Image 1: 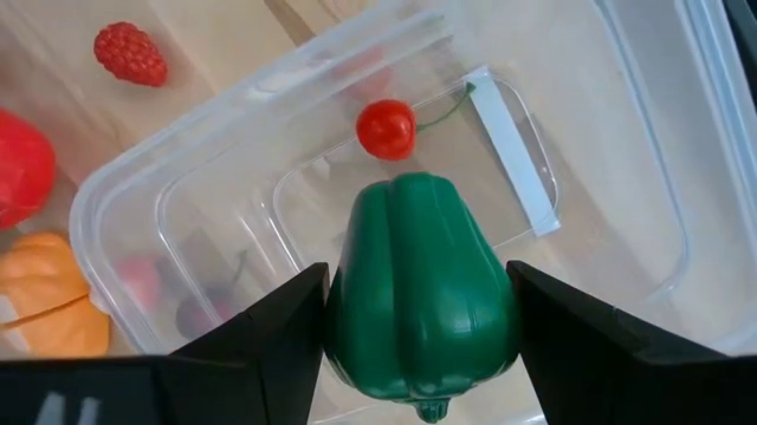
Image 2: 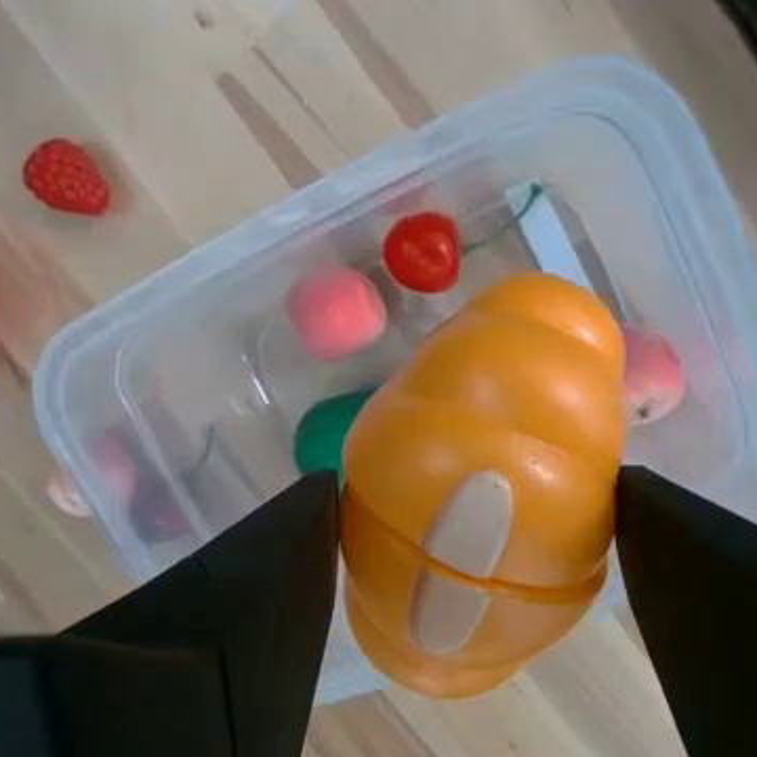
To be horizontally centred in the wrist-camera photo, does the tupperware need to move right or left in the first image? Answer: left
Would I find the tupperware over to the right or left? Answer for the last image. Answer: right
